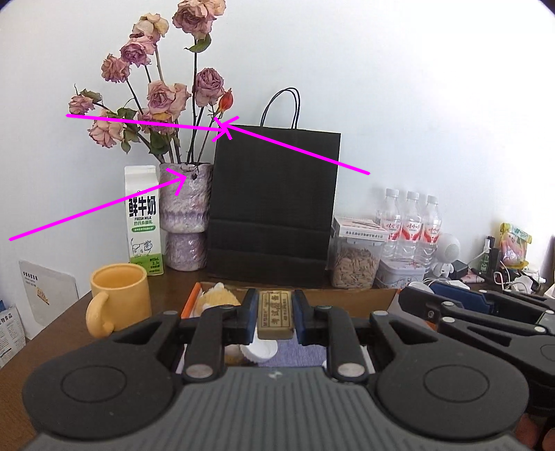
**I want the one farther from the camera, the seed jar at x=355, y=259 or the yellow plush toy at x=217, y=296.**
the seed jar

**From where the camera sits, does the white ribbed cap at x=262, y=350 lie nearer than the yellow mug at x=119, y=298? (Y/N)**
Y

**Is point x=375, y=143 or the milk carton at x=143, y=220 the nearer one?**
the milk carton at x=143, y=220

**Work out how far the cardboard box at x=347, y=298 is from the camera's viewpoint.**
393 mm

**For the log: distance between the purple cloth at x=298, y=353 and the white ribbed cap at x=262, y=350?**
58 mm

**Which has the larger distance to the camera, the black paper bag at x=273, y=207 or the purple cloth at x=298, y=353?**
the black paper bag

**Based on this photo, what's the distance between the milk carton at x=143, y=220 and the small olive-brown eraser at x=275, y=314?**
451 mm

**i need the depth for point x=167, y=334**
77 mm

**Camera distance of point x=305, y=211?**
520 mm

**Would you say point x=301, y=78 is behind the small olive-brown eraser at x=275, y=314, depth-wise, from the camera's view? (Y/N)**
Y

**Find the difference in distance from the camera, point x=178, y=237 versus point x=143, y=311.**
202 mm

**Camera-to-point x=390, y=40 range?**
510 mm

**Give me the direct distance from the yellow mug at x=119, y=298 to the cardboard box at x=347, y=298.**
343 mm

